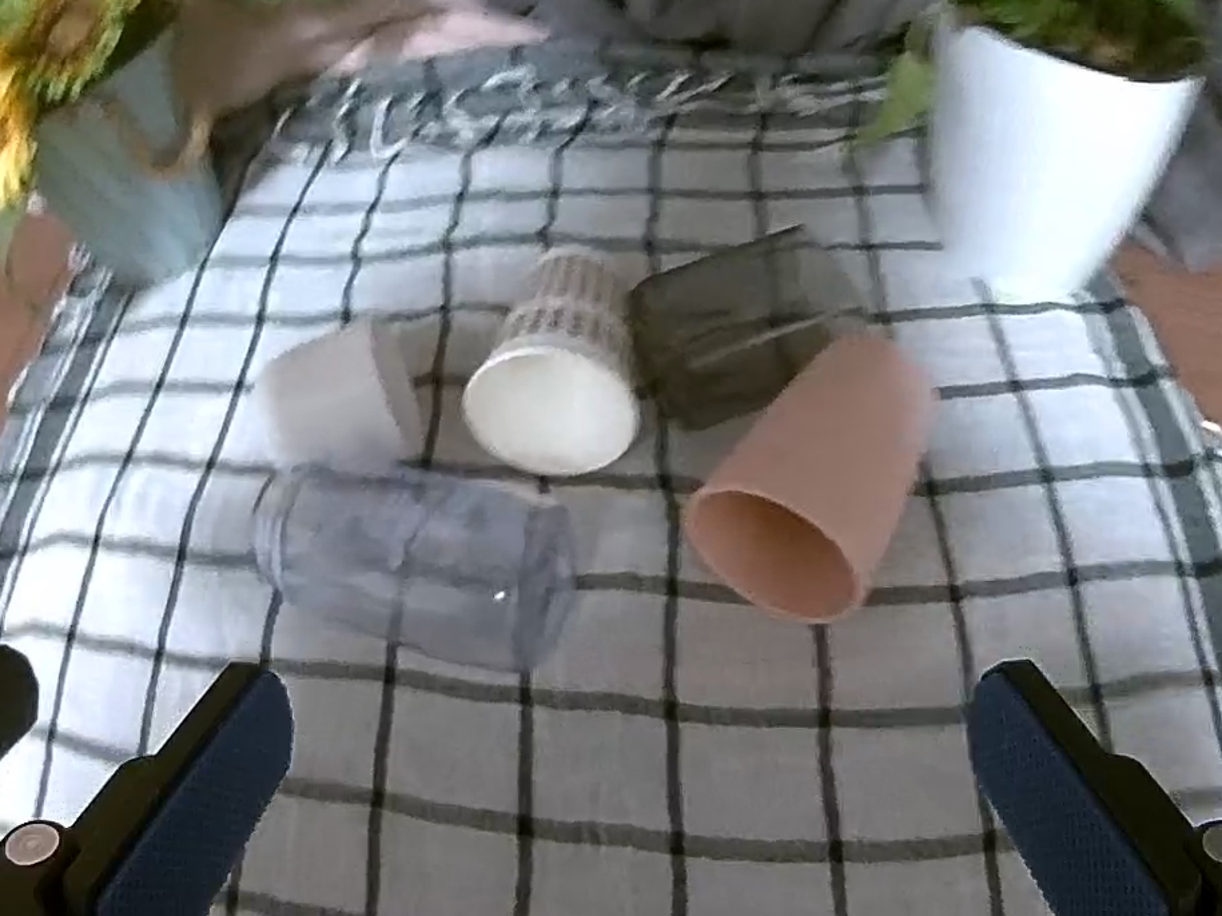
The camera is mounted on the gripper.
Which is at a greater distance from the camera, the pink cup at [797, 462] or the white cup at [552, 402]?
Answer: white cup
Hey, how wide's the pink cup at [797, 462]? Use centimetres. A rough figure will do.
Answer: 7
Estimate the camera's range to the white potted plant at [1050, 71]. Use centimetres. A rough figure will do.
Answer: 30
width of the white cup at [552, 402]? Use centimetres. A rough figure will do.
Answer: 7
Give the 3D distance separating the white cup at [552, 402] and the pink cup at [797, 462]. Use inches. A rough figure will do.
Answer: 4
